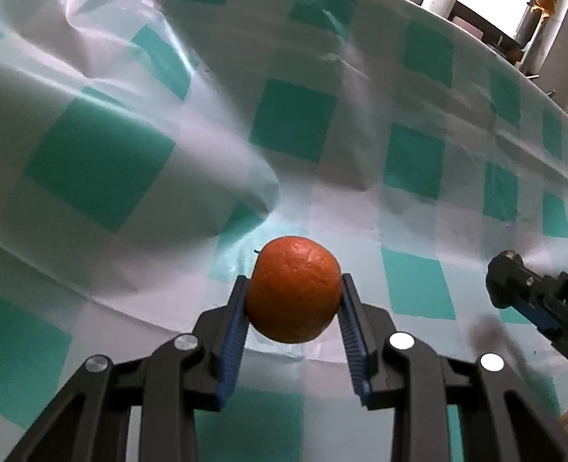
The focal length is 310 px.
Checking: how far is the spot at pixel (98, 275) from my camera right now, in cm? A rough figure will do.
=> 13 centimetres
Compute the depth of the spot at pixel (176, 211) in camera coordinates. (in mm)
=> 161 millimetres
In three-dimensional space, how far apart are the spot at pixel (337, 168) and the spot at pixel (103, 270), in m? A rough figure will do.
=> 0.18 metres
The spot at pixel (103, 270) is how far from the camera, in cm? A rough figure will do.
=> 13 centimetres
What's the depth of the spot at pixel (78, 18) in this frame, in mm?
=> 111 millimetres
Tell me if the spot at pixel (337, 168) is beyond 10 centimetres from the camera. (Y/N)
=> Y
